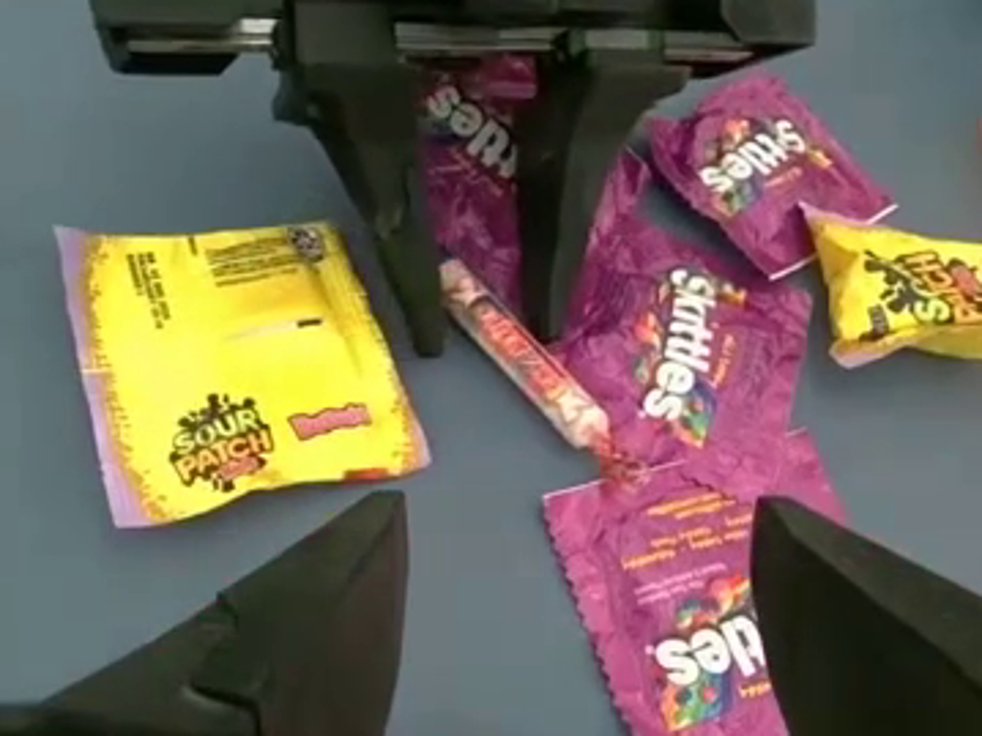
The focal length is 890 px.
> Horizontal direction for moving the magenta packet @ column 649, row 534 to the yellow packet @ column 247, row 398? (left/right)
left
> In the robot's view, is the yellow packet @ column 247, row 398 wider than 94 mm?
No.
> quick one: in the image, would the yellow packet @ column 247, row 398 go down or up to get to the magenta packet @ column 649, row 534?
down
